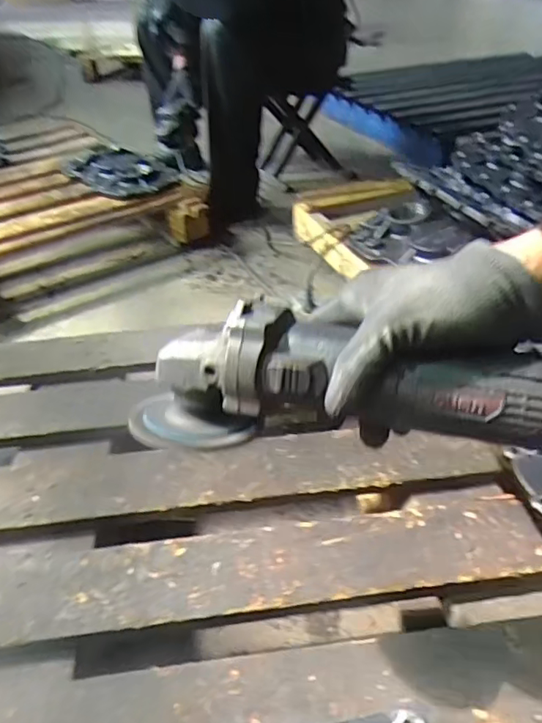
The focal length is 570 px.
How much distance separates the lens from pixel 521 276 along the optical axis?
31.4cm

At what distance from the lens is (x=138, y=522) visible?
1.988 feet

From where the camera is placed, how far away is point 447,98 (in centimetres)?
210.1

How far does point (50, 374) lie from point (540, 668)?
67.1cm

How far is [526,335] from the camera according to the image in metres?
0.34

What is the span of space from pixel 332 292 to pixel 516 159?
0.46 metres

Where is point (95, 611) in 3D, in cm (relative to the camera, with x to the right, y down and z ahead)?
(-15.7, 22.3, 50.8)

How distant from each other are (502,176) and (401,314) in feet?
2.90

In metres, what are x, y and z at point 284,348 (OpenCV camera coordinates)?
(0.008, -0.008, 0.355)

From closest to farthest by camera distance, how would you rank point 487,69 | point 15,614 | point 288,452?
point 15,614, point 288,452, point 487,69

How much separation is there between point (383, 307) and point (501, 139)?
920 millimetres

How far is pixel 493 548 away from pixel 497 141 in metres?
0.85

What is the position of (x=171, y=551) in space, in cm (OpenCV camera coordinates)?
(-9.8, 18.7, 55.8)

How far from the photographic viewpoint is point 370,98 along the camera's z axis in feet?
7.07

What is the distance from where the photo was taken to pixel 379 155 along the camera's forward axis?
2069mm

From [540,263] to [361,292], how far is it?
102 mm

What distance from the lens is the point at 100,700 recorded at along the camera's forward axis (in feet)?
1.47

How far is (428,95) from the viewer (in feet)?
6.95

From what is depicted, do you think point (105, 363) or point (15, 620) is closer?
point (15, 620)

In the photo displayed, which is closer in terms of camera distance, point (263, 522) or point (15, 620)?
point (15, 620)

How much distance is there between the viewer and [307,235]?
1369 millimetres

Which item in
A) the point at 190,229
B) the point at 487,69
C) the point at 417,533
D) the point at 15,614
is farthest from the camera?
the point at 487,69
